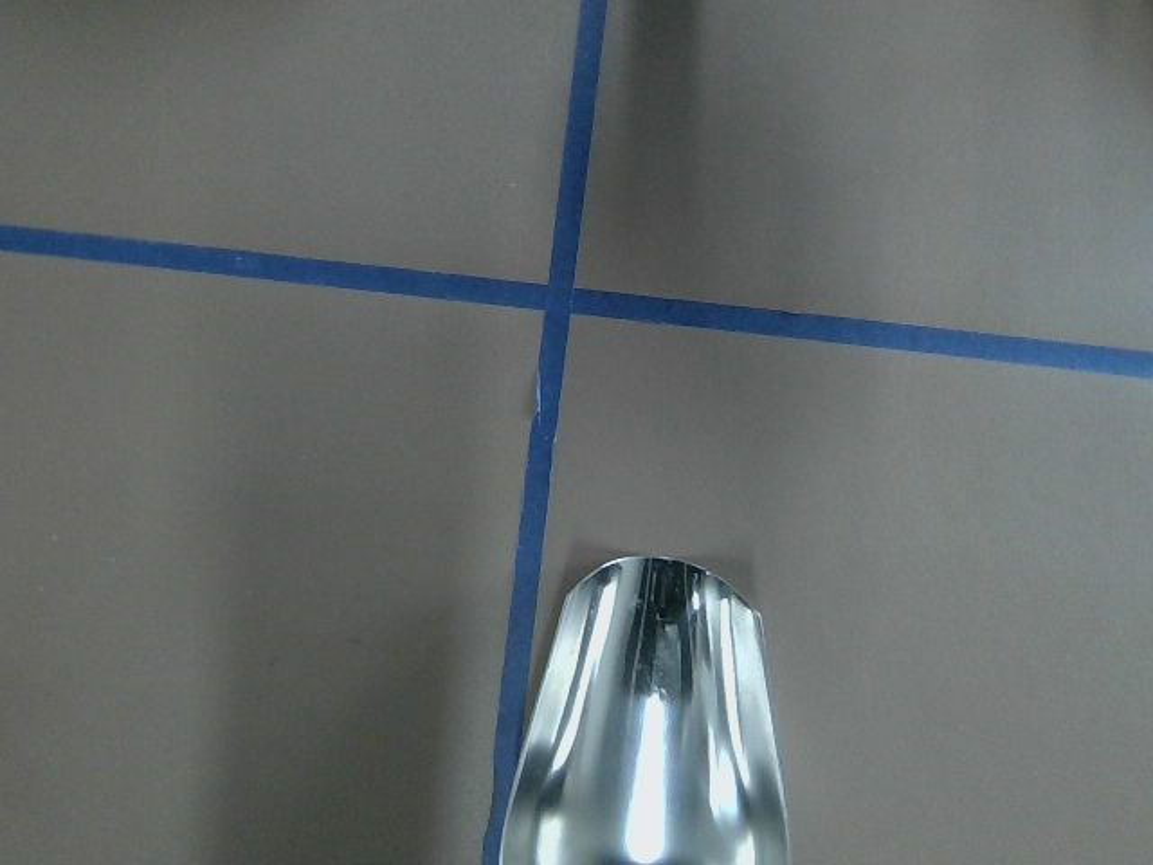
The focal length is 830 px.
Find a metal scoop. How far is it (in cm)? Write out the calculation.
Pixel: (651, 766)
Edges: (535, 710), (770, 710)
Apparent span = 770 - 535 = 235 px
Physical span: about 8.8 cm
Distance from the camera = focal length * physical span / apparent span = 830 * 8.8 / 235 = 31.1 cm
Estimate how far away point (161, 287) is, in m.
0.320
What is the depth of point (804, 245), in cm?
32.4
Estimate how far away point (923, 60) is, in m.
0.325
